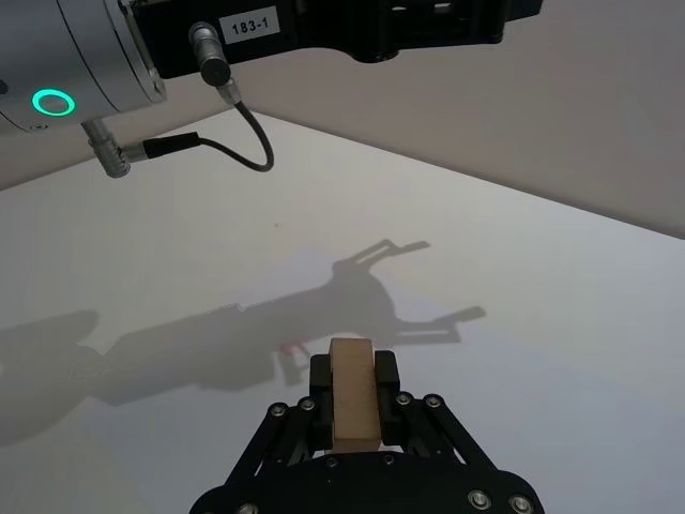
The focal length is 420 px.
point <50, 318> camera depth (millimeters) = 341
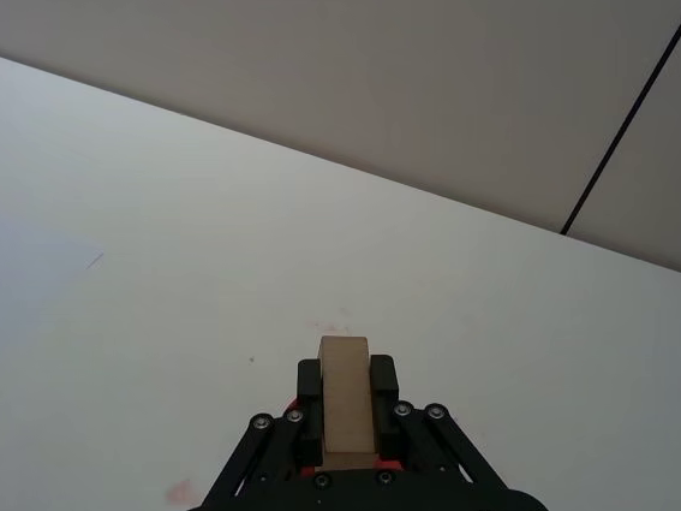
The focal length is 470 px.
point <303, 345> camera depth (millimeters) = 275
